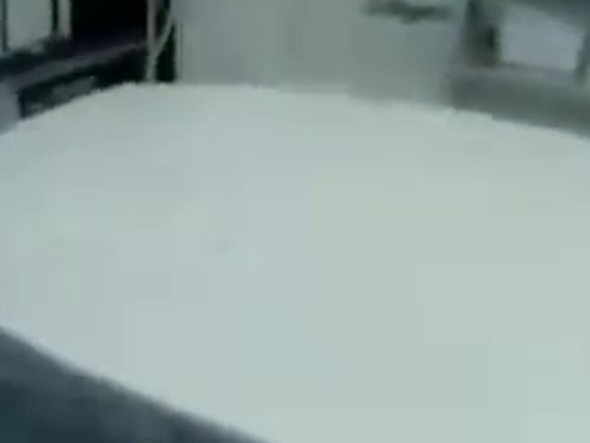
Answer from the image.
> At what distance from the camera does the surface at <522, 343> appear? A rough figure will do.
approx. 26 centimeters
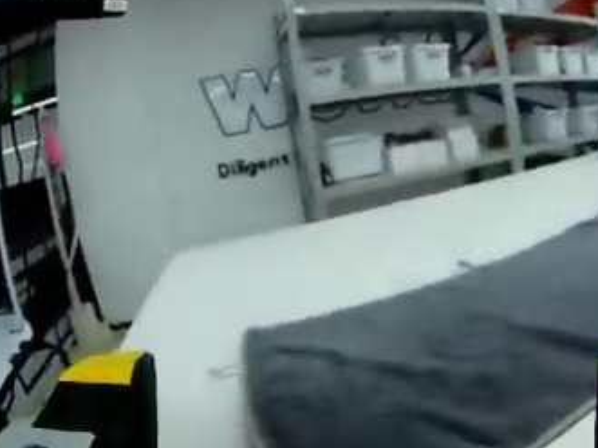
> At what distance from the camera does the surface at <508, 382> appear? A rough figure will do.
approx. 28 centimeters
